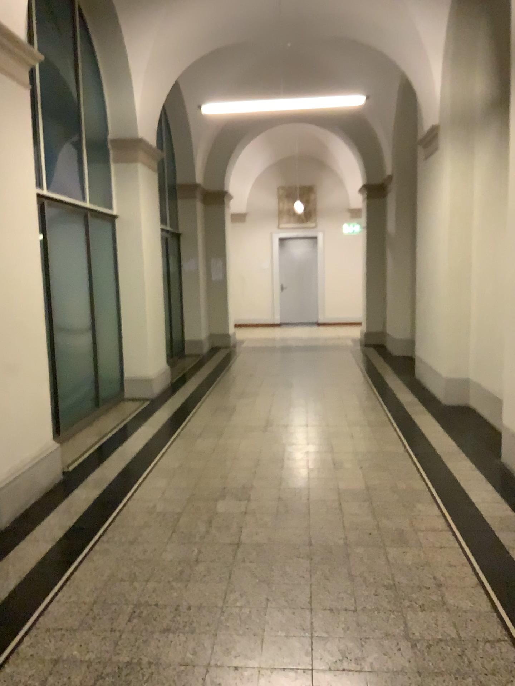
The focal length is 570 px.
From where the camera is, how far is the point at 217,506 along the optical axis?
12.1 ft

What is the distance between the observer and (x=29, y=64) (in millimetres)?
3689

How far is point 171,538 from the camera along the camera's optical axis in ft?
10.7

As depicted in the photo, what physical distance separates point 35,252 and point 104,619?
7.83ft

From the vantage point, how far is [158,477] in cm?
425

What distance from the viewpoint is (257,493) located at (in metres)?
3.90

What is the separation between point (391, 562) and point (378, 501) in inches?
31.0

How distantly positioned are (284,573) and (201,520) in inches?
31.5

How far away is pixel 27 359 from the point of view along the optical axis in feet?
12.6

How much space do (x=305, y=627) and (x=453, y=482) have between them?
1.93m

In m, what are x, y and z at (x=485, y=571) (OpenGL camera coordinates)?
(1.14, -1.17, -2.86)

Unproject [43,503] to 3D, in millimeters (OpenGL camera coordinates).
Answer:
(-1412, -1115, -3801)

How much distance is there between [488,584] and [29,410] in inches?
116

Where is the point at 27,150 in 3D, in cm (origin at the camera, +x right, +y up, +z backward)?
(-151, 122, -378)

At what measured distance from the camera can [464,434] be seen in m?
4.90

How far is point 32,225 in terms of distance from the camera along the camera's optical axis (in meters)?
3.84

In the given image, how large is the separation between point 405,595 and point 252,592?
710 mm

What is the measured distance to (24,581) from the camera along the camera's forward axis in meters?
2.83
